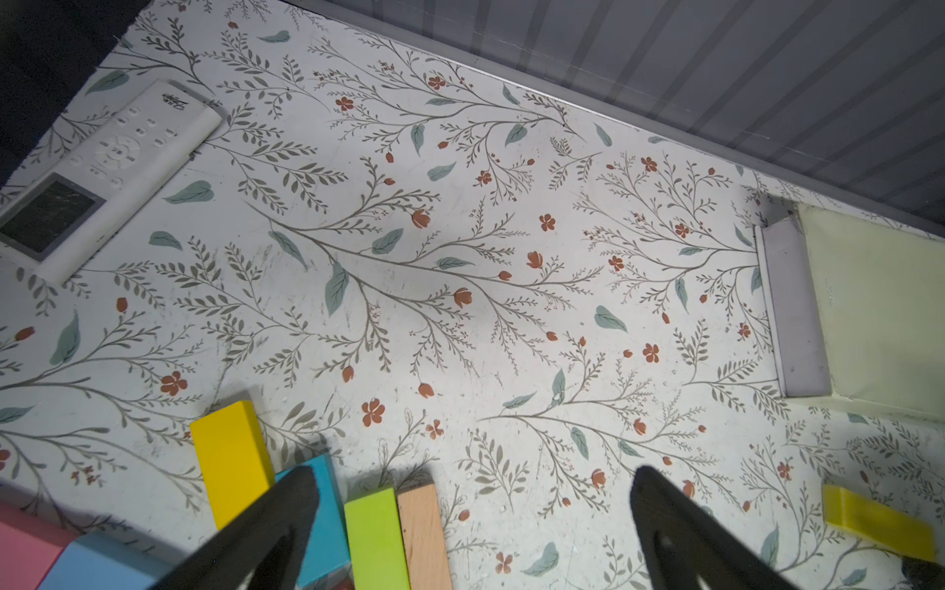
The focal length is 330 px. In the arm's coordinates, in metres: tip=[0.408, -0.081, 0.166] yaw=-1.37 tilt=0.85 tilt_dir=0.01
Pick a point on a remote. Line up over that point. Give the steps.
Remote: at (103, 172)
Going straight down, the gripper lands at: (426, 450)
Gap right in the image ~ -0.232 m
Gap up in the image ~ 0.169 m
Image right, in the arm's axes = (cos(yaw), sin(yaw)) = (cos(-1.37), sin(-1.37)) = (0.199, -0.980)
Image up, in the arm's axes = (-sin(yaw), cos(yaw)) = (0.980, 0.199)
Move = gap right * image right + gap up * image up = -0.232 * (0.199, -0.980) + 0.169 * (0.980, 0.199) = (0.119, 0.261) m
Target = tip + move = (0.408, -0.081) + (0.119, 0.261) = (0.527, 0.180) m
Distance to move = sqrt(0.119**2 + 0.261**2) = 0.287 m
Lined up to begin with (within 0.02 m)? 0.287 >= 0.02, so no
